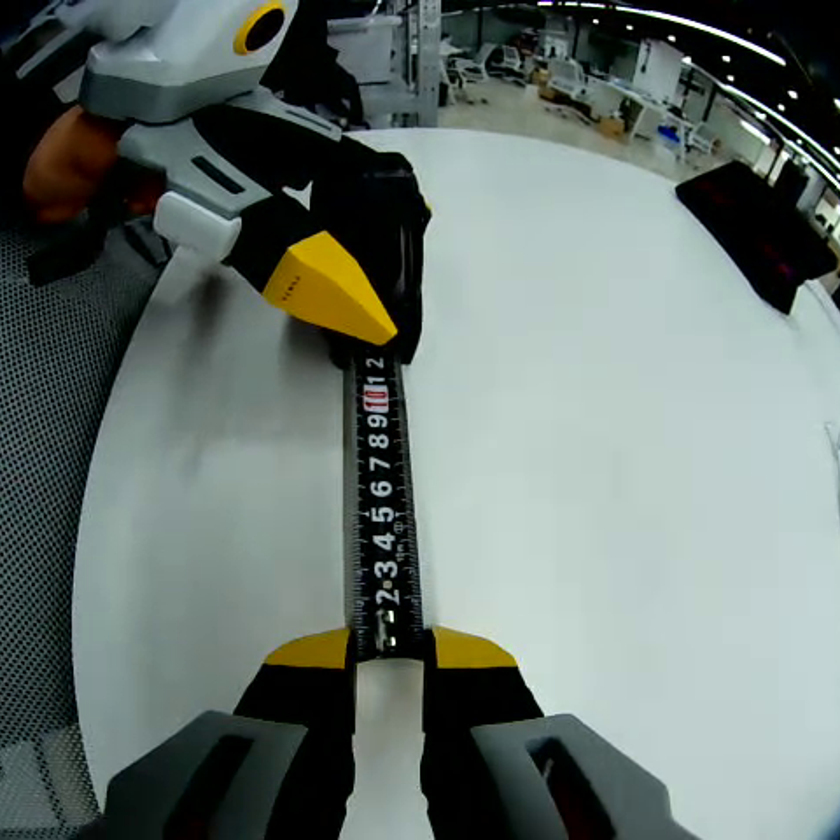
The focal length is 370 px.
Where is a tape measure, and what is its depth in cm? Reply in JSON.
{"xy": [384, 587], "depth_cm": 11.3}
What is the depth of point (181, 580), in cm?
13.1
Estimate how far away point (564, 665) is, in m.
0.115
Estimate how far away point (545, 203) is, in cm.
23.3
